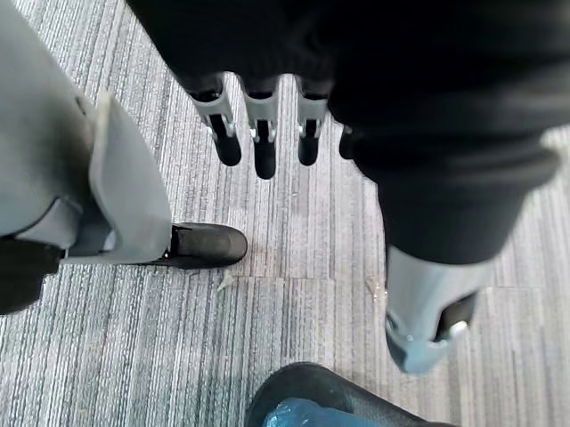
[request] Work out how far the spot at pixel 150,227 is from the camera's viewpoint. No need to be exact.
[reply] 175 millimeters
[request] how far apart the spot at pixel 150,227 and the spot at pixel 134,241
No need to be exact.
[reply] 28 millimeters
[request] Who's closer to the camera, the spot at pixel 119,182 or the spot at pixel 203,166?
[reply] The spot at pixel 119,182
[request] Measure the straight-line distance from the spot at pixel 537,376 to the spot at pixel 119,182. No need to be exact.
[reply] 905 millimeters
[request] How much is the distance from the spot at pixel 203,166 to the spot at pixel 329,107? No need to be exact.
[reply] 417 millimeters
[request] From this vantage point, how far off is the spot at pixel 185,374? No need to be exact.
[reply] 384 millimeters
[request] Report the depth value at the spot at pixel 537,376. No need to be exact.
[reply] 624 millimeters
